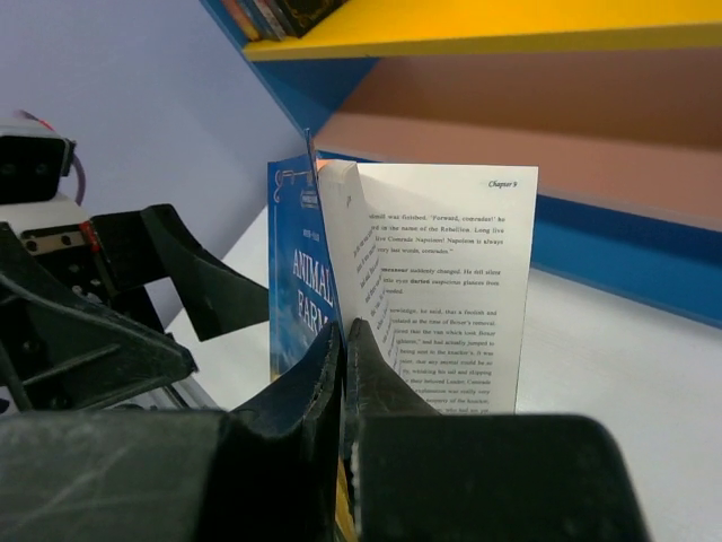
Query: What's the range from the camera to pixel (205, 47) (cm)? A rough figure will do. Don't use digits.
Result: sixty-seven centimetres
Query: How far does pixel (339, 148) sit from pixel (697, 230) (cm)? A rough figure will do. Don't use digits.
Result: thirty-seven centimetres
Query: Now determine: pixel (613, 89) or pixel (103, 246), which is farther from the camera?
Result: pixel (613, 89)
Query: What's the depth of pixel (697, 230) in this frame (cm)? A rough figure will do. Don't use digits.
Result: forty centimetres
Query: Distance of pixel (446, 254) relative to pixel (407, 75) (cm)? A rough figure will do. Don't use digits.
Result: forty-one centimetres
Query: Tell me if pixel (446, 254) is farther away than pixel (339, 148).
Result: no
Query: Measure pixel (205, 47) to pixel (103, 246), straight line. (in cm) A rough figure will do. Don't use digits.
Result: fifty-five centimetres
